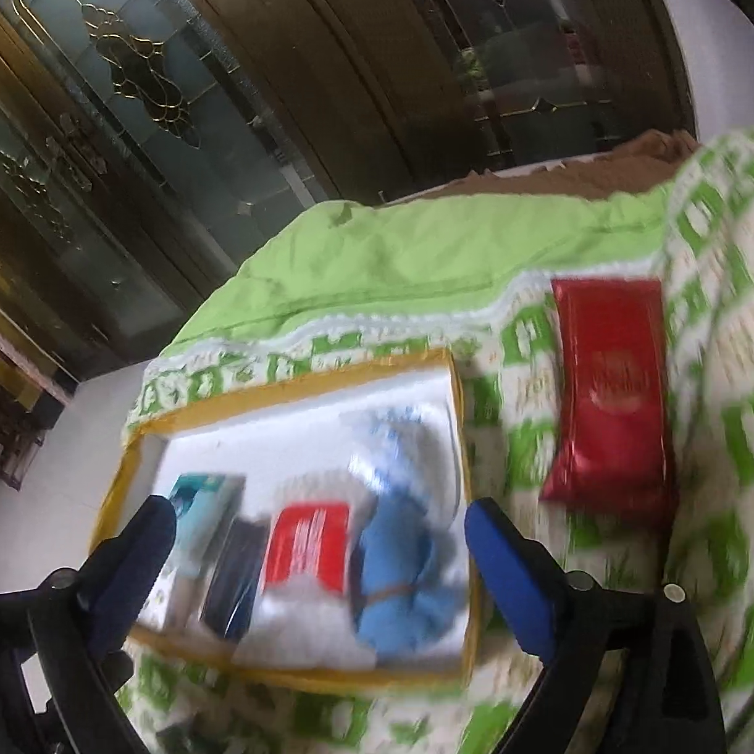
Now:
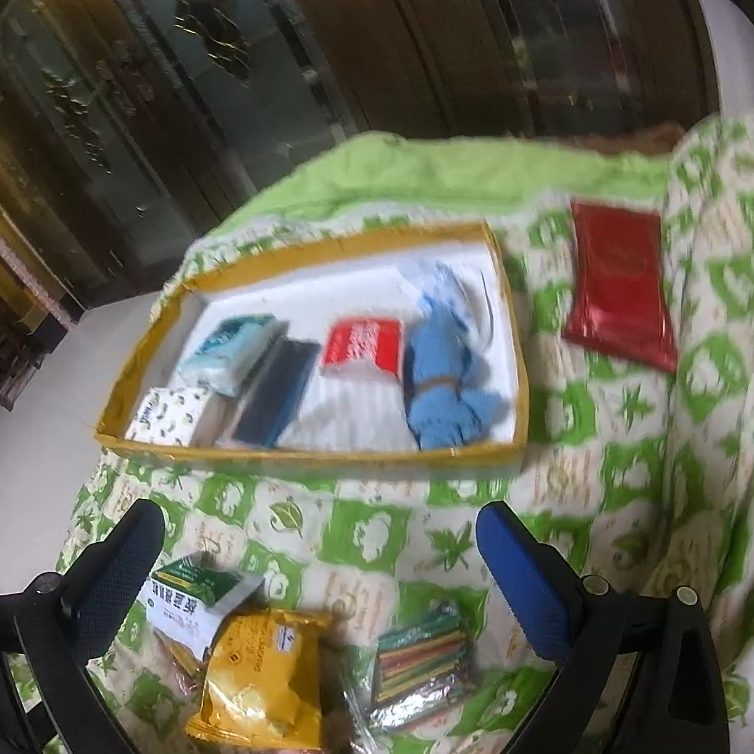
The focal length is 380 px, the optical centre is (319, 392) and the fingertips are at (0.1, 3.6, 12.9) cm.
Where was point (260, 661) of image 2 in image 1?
out of view
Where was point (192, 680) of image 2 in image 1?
out of view
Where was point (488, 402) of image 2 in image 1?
[446, 600]
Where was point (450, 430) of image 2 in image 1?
[403, 641]
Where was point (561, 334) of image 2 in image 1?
[539, 494]
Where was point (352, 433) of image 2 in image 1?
[305, 643]
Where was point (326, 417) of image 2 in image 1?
[277, 631]
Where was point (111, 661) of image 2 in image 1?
out of view
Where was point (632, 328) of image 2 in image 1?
[626, 477]
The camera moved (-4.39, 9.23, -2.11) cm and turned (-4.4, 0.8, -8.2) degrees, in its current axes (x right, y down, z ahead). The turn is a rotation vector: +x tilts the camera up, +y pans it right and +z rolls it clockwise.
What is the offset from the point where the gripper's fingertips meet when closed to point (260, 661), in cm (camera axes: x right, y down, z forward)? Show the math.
In image 1: out of view, so can't triangulate
Depth ≈ 13.7 cm
Right of the camera ≈ -2.6 cm
Down from the camera ≈ 12.0 cm
From the fingertips = (right, down, depth) − fingertips = (-2.6, 12.0, 13.7) − (0.1, 3.6, 12.9) = (-2.7, 8.4, 0.8) cm
Would the fingertips close on that exact spot? no
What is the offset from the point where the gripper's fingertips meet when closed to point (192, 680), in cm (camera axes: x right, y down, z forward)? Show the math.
In image 1: out of view, so can't triangulate
Depth ≈ 16.3 cm
Right of the camera ≈ -7.3 cm
Down from the camera ≈ 16.6 cm
From the fingertips = (right, down, depth) − fingertips = (-7.3, 16.6, 16.3) − (0.1, 3.6, 12.9) = (-7.4, 13.0, 3.4) cm
Would the fingertips close on that exact spot? no
